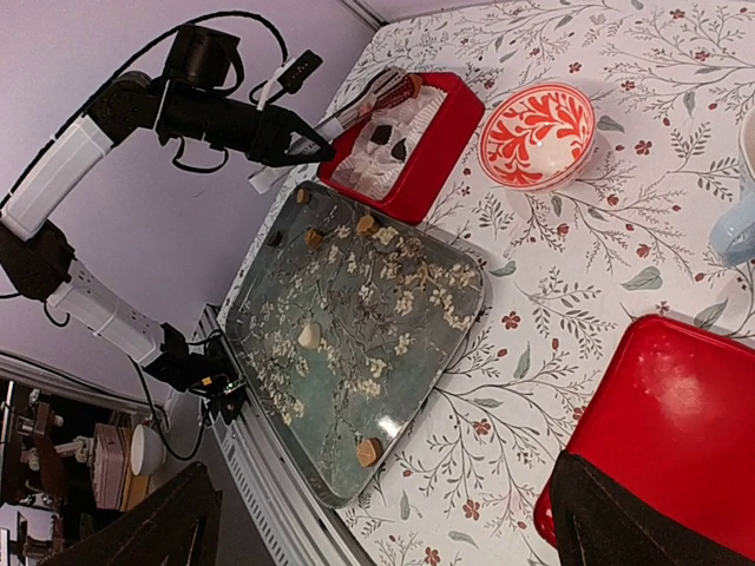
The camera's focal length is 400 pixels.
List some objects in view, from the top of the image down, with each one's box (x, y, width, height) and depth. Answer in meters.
- red box: [319, 73, 166, 151], 0.429 m
- red and white bowl: [479, 84, 117, 108], 0.354 m
- gray tray: [224, 184, 258, 323], 0.481 m
- small brown wooden piece: [356, 215, 24, 21], 0.495 m
- small brown wooden piece: [304, 229, 19, 20], 0.575 m
- red plastic tray: [534, 316, 221, 244], 0.218 m
- white bowl: [131, 424, 35, 52], 0.726 m
- small brown wooden piece: [356, 437, 26, 30], 0.380 m

